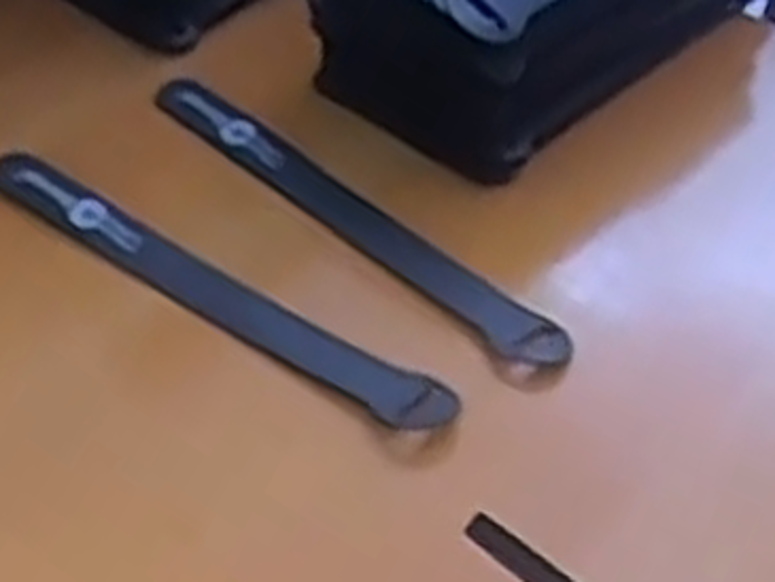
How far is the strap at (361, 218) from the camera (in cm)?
56.6
